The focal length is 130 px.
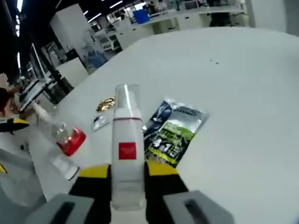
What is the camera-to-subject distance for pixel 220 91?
0.952 ft

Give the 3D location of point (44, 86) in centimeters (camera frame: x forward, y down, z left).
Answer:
(55.5, -13.7, 56.8)

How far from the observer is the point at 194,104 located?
29.2cm

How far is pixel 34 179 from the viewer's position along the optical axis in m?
0.267

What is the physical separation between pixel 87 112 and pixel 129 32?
2701 millimetres

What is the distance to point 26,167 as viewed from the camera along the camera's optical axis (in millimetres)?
283

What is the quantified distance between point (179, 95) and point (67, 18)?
4.870 meters

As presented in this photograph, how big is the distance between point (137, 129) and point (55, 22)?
5.179 m

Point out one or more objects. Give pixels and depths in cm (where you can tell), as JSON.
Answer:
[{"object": "clear-capped bottle", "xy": [127, 142]}, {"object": "green sachet", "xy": [172, 129], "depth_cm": 25.9}]

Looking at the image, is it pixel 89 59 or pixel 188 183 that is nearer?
pixel 188 183

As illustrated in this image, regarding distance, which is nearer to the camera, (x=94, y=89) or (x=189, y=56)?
(x=189, y=56)

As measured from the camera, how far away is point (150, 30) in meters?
2.503

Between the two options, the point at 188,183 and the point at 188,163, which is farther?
the point at 188,163

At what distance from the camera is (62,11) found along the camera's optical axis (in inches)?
108.75

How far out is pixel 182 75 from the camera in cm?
39.2

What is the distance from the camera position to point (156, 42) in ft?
2.528

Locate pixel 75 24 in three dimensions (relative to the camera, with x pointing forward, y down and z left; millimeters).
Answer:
(3227, -2941, 2386)

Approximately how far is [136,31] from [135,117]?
285.0 centimetres
